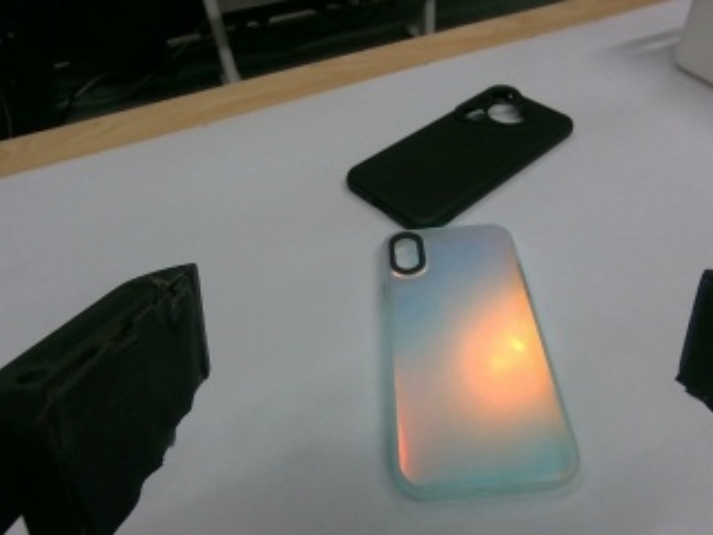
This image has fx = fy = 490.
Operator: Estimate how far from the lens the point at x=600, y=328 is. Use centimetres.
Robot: 23.3
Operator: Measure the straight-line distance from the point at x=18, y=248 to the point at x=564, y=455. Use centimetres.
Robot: 32.7
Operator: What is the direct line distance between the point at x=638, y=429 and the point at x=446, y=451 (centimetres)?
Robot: 8.4
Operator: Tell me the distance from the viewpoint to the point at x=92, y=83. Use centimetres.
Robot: 182.1
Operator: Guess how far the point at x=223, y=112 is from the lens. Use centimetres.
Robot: 43.6
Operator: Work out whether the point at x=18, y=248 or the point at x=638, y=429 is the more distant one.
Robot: point at x=18, y=248
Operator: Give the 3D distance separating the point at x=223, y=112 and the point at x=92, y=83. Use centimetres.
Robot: 169.9
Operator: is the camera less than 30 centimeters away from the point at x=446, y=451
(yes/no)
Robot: Yes
